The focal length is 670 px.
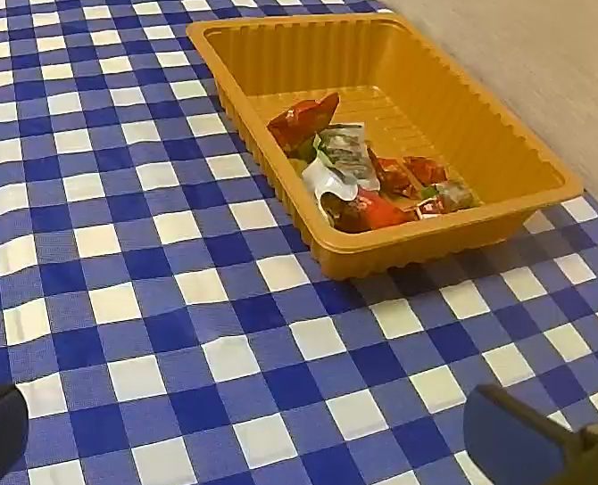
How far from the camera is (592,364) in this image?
41.1cm

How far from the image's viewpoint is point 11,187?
17.48 inches

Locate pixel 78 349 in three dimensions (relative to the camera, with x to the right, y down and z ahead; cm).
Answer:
(-12.4, 6.1, 35.9)

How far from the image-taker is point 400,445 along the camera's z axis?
1.145 feet

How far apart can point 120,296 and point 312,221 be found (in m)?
0.126

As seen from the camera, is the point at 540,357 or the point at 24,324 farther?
the point at 540,357

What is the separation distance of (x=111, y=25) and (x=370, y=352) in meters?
0.439

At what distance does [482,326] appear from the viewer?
42.3 cm

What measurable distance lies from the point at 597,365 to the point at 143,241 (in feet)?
1.037

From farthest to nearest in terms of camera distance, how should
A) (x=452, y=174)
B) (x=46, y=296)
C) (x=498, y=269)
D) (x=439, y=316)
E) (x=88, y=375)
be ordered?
(x=452, y=174) → (x=498, y=269) → (x=439, y=316) → (x=46, y=296) → (x=88, y=375)

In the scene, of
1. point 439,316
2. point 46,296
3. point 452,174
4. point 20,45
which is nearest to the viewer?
point 46,296

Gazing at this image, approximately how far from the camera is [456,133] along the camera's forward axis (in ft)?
1.764

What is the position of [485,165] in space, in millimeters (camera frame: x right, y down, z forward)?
(148, -61, 513)

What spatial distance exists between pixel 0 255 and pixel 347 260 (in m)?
0.222

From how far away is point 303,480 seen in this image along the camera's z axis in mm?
325

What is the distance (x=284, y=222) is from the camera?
46.3cm

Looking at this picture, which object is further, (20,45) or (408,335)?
(20,45)

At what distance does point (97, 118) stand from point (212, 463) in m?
0.312

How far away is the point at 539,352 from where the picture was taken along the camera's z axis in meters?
0.412

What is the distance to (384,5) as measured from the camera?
752mm

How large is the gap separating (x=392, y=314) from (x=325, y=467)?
0.120 m

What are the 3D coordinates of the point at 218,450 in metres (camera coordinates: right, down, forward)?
(-0.041, 0.108, 0.331)

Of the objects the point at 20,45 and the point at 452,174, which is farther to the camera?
the point at 20,45
